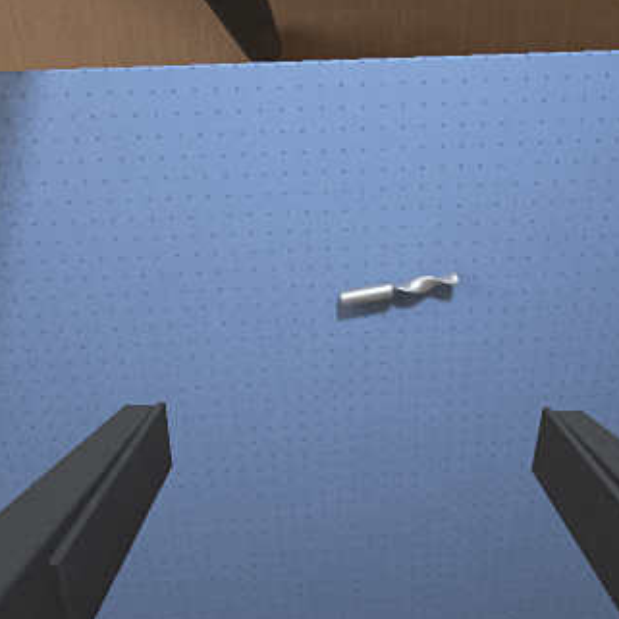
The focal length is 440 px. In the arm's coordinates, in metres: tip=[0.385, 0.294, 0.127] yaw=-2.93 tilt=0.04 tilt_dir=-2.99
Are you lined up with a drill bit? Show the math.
Drill bit: pixel (388, 290)
Spot straight below the gripper: (327, 240)
Gap right in the image ≈ 0.044 m
Gap up in the image ≈ -0.034 m
Image right, in the arm's axes = (cos(yaw), sin(yaw)) = (cos(-2.93), sin(-2.93)) = (-0.978, -0.210)
Image up, in the arm's axes = (-sin(yaw), cos(yaw)) = (0.210, -0.978)
Move = gap right × image right + gap up × image up = 0.044 × (-0.978, -0.210) + (-0.034) × (0.210, -0.978) = (-0.050, 0.024) m
Goal = tip + move = (0.385, 0.294) + (-0.050, 0.024) = (0.335, 0.318) m
Length of the move = √((-0.050)² + 0.024²) = 0.055 m
Lined up (within 0.02 m)? 0.055 ≥ 0.02, so no
